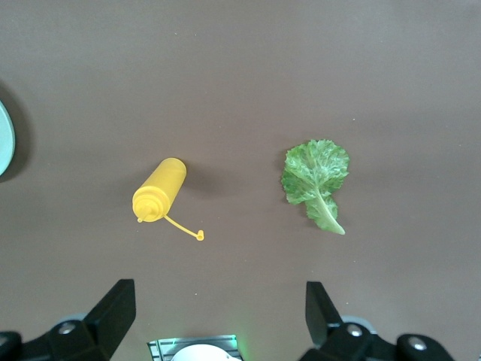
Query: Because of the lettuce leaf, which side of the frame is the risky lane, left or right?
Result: Right.
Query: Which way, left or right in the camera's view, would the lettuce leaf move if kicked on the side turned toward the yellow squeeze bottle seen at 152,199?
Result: Right.
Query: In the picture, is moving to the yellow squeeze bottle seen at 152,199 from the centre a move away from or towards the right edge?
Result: Away from.
